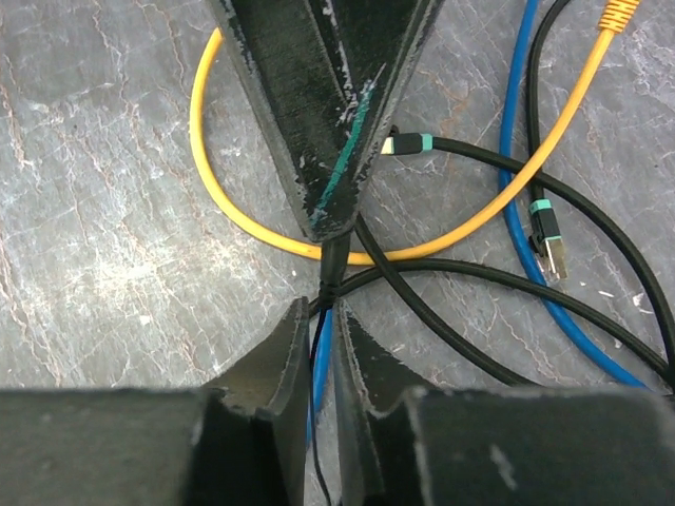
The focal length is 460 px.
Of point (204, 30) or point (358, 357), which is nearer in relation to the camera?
point (358, 357)

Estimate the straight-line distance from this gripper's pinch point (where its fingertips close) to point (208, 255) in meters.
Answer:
0.095

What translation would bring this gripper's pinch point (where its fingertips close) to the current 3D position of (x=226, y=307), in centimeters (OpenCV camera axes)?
(-4.8, 0.8, 6.8)

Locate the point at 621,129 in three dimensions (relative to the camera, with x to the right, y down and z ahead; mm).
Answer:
(164, -72, 266)

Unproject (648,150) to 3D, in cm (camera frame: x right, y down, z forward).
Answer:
(17.8, -5.9, 26.4)

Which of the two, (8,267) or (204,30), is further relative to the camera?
(204,30)

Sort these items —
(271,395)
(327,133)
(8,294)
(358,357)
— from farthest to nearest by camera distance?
(8,294) → (327,133) → (358,357) → (271,395)

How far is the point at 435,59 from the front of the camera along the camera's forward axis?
26.5cm

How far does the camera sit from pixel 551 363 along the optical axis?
8.91 inches

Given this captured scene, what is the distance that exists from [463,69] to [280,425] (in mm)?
263

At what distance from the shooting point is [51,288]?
0.211 metres

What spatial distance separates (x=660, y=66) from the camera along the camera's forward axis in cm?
28.0

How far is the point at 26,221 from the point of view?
0.218 metres

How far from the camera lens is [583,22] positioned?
0.929 ft

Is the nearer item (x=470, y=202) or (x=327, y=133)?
(x=327, y=133)

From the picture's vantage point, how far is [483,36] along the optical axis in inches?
10.75

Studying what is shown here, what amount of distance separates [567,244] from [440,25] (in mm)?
147

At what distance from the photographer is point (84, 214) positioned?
0.222 metres

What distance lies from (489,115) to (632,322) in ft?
0.436

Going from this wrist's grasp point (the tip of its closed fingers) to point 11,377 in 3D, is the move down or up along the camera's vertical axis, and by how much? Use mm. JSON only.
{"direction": "down", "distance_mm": 39}

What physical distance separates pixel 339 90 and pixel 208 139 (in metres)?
0.143

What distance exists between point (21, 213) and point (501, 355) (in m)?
0.246

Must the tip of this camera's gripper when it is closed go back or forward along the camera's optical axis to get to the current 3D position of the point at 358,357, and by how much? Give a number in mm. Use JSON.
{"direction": "back", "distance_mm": 56}

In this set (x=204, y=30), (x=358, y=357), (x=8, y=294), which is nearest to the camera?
(x=358, y=357)

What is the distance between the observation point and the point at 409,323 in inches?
8.83

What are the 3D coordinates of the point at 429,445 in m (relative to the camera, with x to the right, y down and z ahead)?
(0.006, 0.013, 0.032)

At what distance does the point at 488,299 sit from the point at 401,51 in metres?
0.152
